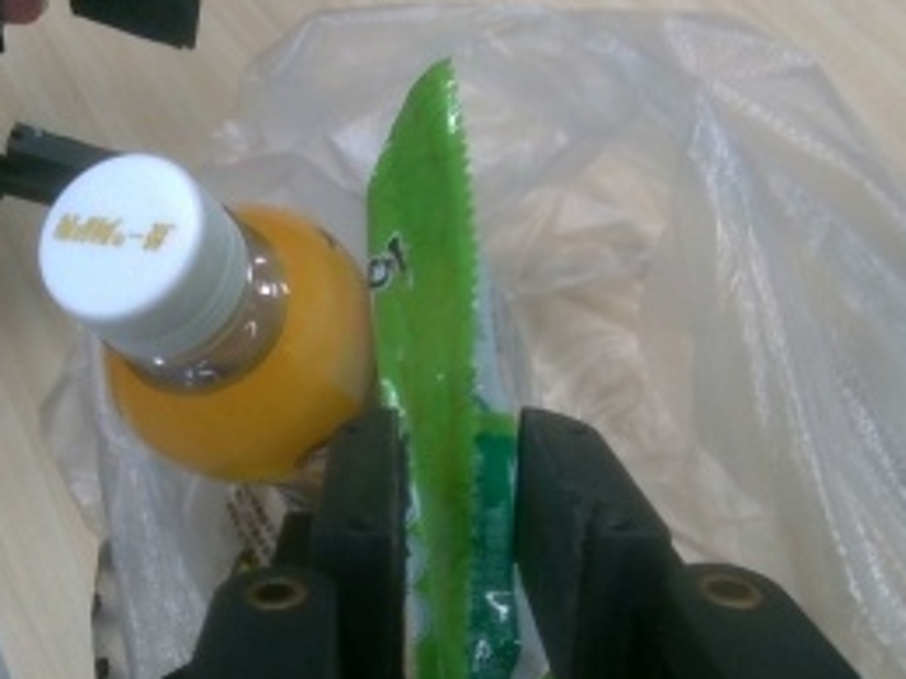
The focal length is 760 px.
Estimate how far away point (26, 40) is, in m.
0.367
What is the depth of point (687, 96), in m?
0.158
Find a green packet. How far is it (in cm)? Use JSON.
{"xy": [446, 393], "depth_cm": 9.3}
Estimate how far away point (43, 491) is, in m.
0.306
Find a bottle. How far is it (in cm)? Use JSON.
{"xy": [218, 299], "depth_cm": 12.9}
